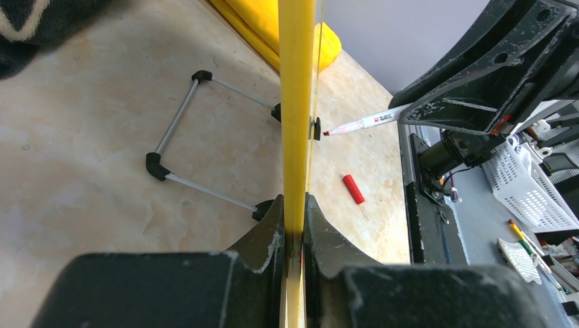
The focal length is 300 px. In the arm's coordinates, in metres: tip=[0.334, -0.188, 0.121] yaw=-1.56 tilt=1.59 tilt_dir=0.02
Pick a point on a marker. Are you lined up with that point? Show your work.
Marker: pixel (386, 116)
Spot straight below the gripper: (211, 274)
Gap right in the picture ≈ 0.078 m
Gap up in the picture ≈ 0.102 m
Picture right, in the arm's axes = (cos(yaw), sin(yaw)) = (cos(-1.56), sin(-1.56)) = (0.011, -1.000)
Picture up, in the arm's axes = (-sin(yaw), cos(yaw)) = (1.000, 0.011)
Move = gap right · picture right + gap up · picture up = 0.078 · (0.011, -1.000) + 0.102 · (1.000, 0.011) = (0.103, -0.077) m
Target = tip + move = (0.334, -0.188) + (0.103, -0.077) = (0.437, -0.265) m
Length of the move = √(0.103² + (-0.077)²) = 0.129 m
Lined up (within 0.02 m)? 0.129 ≥ 0.02, so no
